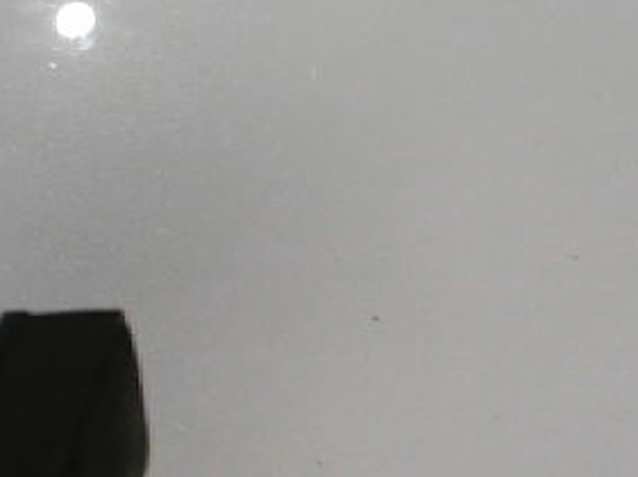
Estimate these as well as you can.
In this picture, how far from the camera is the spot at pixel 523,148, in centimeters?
54.0cm
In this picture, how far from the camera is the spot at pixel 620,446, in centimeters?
50.1cm
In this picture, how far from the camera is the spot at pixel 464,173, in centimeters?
53.4cm
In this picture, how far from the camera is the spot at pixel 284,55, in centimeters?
54.7cm
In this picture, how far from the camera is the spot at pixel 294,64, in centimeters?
54.6cm
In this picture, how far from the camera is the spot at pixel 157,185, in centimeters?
52.3cm
